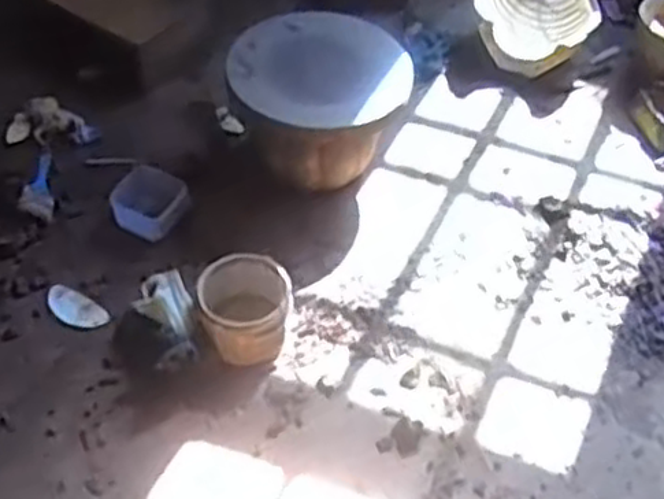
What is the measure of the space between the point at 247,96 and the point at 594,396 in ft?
3.026

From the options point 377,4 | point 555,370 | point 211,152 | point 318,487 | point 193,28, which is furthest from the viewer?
point 377,4

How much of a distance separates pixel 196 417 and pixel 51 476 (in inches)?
10.46

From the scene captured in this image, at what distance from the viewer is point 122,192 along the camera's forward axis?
186.7 cm

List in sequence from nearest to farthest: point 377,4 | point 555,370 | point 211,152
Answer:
point 555,370
point 211,152
point 377,4

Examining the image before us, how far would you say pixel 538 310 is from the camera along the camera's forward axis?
1.835 metres

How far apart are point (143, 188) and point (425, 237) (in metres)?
0.612

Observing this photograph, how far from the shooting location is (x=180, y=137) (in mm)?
2056

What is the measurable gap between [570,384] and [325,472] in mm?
511

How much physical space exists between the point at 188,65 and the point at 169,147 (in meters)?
0.324

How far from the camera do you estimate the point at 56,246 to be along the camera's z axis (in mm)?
1839

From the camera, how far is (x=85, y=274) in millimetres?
1834

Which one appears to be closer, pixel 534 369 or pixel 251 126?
pixel 534 369

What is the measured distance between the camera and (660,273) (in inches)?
72.77

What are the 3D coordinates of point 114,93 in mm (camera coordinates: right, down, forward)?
(-524, -374, 2157)

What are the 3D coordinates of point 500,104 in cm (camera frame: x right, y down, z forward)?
(42.5, -36.4, 224.5)

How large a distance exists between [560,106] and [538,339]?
732 millimetres

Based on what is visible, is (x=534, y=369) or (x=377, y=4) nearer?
(x=534, y=369)

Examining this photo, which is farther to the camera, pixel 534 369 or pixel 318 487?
pixel 534 369

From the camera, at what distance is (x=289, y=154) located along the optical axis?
2.001 meters

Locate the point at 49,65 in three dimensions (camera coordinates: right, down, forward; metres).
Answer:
(-0.674, -0.440, 2.144)

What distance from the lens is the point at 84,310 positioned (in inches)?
68.72

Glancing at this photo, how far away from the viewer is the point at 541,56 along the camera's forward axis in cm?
229.8
